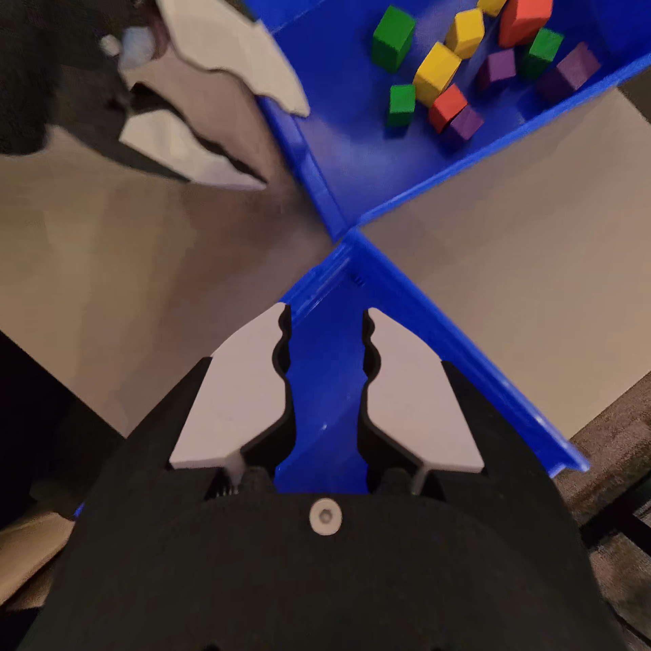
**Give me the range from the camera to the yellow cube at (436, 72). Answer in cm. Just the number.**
21.5

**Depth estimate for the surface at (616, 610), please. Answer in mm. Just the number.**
1192

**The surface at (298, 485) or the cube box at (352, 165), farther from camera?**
surface at (298, 485)

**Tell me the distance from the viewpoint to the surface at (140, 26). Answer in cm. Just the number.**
12.9

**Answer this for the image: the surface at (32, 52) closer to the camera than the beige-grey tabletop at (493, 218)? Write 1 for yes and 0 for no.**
1

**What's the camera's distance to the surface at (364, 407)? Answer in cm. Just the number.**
7.6

